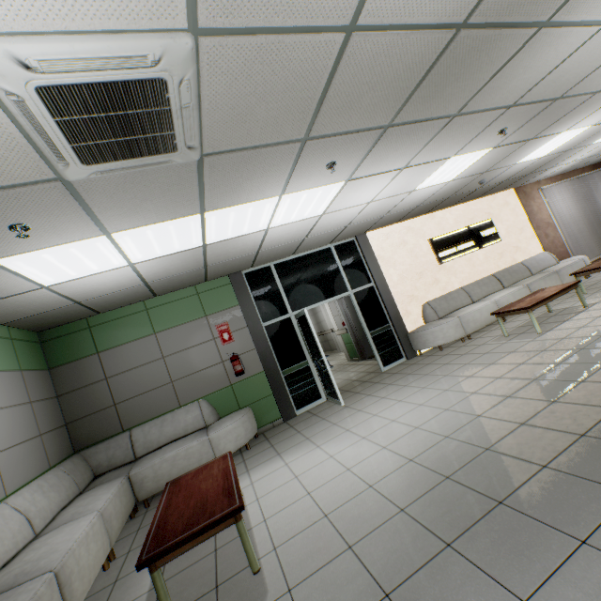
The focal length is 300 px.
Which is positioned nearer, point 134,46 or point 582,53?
point 134,46

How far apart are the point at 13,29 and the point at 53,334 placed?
5476mm

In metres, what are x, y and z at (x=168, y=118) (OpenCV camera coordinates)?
(-0.87, -1.19, 1.98)

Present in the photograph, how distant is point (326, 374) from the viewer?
19.7ft

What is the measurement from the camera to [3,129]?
5.54ft

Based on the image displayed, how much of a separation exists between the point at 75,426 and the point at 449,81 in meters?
7.20

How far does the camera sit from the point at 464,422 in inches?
132

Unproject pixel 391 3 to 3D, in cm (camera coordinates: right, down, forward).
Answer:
(56, -184, 186)

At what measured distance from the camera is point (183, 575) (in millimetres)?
2664

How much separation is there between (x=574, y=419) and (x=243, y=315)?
17.2 feet

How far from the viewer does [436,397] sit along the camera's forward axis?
14.2ft

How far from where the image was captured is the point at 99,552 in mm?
3064

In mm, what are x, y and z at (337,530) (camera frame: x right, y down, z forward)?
(304, 1882, 2463)

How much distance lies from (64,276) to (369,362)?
745 cm

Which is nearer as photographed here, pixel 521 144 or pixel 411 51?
pixel 411 51

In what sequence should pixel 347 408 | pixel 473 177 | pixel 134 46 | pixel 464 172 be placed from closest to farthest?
pixel 134 46 → pixel 347 408 → pixel 464 172 → pixel 473 177

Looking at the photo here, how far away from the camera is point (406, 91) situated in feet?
9.02

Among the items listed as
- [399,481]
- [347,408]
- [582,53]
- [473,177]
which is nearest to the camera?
[399,481]

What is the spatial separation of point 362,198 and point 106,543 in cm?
568

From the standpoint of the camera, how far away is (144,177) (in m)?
2.51

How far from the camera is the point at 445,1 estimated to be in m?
1.99

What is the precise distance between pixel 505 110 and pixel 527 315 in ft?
15.8

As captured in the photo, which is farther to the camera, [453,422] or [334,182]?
[334,182]
